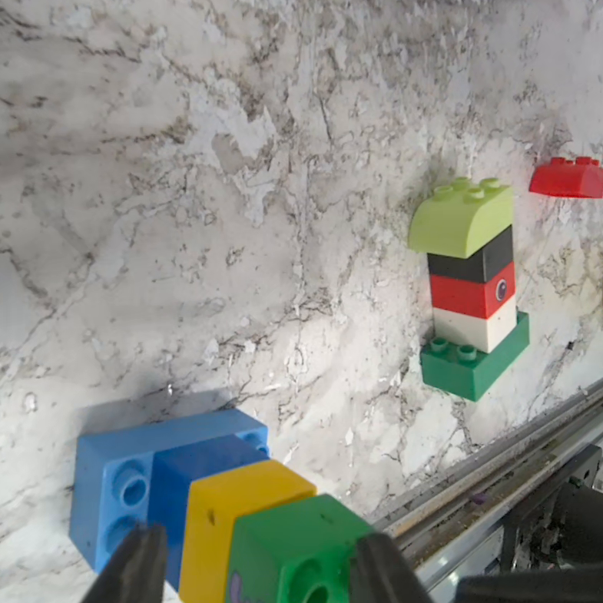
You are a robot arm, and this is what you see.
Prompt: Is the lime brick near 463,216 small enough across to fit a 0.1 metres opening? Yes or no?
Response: Yes

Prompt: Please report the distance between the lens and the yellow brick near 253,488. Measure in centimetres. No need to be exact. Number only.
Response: 14

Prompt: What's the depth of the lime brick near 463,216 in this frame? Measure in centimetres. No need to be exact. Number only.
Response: 25

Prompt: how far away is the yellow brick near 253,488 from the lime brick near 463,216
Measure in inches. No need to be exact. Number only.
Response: 7

